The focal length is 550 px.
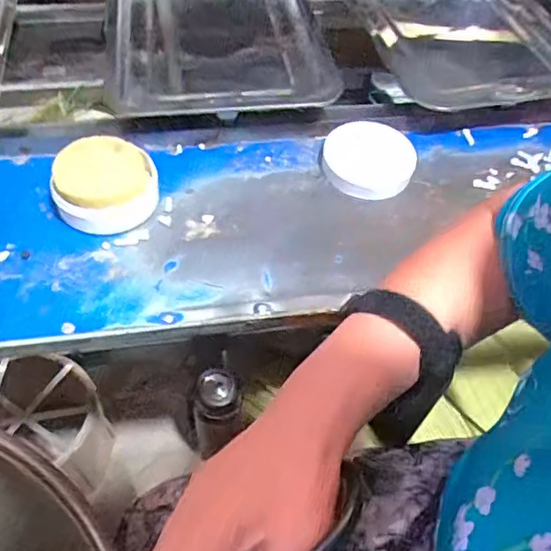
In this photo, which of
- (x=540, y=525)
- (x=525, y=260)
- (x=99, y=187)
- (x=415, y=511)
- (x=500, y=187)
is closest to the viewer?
(x=540, y=525)

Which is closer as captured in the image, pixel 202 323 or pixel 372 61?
pixel 202 323

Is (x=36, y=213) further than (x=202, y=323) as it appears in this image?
Yes

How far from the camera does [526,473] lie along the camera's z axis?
22.9 cm

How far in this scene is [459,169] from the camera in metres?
0.649

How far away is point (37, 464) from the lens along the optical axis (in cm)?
38.9

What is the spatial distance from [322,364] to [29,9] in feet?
2.664

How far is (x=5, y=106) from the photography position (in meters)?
1.524

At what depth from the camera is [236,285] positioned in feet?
1.721

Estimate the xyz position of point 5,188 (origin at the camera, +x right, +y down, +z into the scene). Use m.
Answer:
(-0.291, -0.094, 0.599)

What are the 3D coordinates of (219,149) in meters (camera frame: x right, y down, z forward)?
(-0.066, -0.150, 0.658)

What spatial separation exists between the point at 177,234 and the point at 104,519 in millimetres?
630

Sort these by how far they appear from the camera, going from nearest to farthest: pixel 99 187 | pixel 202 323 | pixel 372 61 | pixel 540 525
pixel 540 525 → pixel 202 323 → pixel 99 187 → pixel 372 61

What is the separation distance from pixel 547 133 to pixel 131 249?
0.524 meters

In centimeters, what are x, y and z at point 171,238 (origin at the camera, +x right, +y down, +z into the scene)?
(-10.7, -3.8, 56.8)

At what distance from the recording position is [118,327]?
0.488 meters

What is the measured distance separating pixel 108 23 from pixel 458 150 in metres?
0.522

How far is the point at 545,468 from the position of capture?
0.728 ft

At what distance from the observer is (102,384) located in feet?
3.524

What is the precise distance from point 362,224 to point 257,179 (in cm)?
13.0

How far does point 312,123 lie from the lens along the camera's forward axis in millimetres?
650

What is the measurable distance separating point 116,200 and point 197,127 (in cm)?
14.8

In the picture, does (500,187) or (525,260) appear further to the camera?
(500,187)
